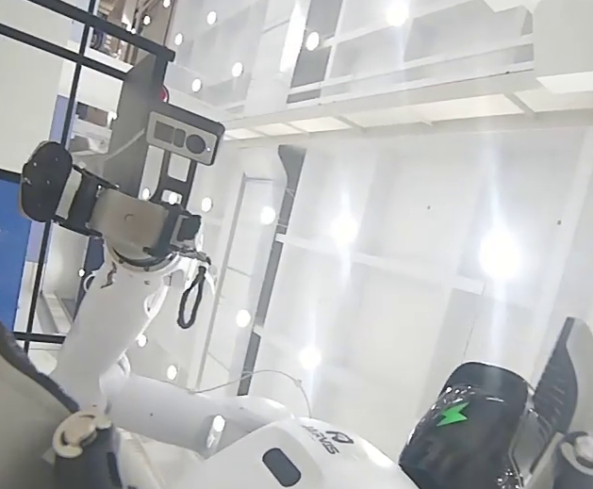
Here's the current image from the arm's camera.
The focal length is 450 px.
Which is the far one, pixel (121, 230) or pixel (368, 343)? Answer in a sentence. Seen from the camera, of pixel (121, 230) and pixel (368, 343) the further one is pixel (368, 343).
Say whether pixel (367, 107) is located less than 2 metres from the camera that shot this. Nope.
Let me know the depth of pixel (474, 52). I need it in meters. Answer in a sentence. Seen from the camera, pixel (474, 52) lies at a depth of 4.80 metres.
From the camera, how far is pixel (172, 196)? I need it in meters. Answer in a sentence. The photo places pixel (172, 196) at a depth of 0.52 metres.
